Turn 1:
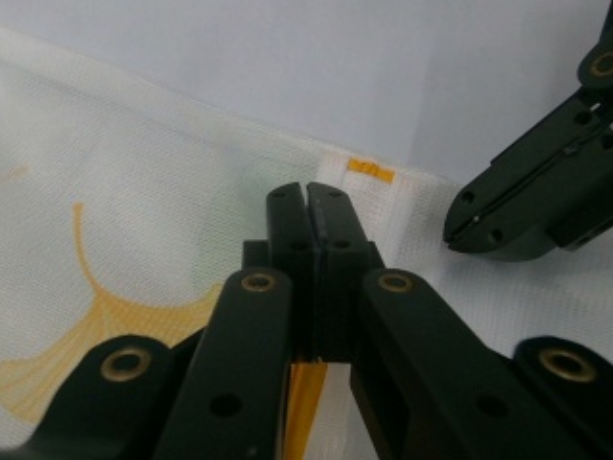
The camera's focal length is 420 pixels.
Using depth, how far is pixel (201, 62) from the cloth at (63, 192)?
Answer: Pixel (201, 62) and the cloth at (63, 192) are 6.0 cm apart.
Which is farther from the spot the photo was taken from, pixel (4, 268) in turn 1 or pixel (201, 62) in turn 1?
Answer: Of pixel (4, 268) in turn 1 and pixel (201, 62) in turn 1, the one farther from the camera is pixel (201, 62) in turn 1.
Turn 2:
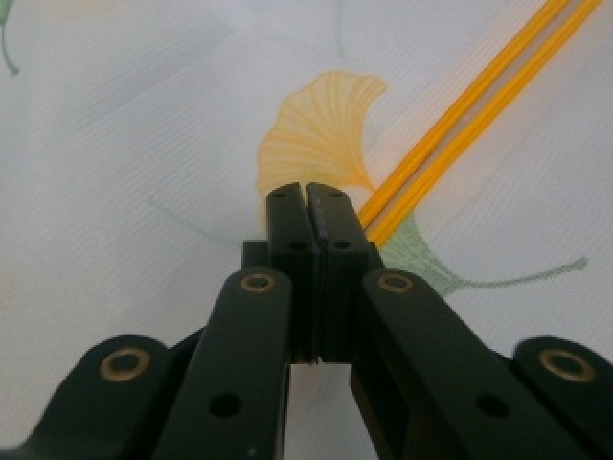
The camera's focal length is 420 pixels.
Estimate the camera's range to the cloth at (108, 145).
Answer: The cloth at (108, 145) sits 12.2 cm from the camera.
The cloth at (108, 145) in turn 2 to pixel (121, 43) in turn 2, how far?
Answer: Going straight from the cloth at (108, 145) in turn 2 to pixel (121, 43) in turn 2 covers 3.7 cm.
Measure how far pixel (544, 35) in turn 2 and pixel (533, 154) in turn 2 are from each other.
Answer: The straight-line distance between pixel (544, 35) in turn 2 and pixel (533, 154) in turn 2 is 4.4 cm.
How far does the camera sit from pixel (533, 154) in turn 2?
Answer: The distance from the camera to pixel (533, 154) in turn 2 is 12.9 cm.
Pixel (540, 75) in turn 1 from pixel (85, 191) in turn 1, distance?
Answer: A string stretched from pixel (540, 75) in turn 1 to pixel (85, 191) in turn 1 would measure 14.6 cm.
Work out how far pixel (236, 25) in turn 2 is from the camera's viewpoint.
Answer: Seen from the camera, pixel (236, 25) in turn 2 lies at a depth of 13.7 cm.
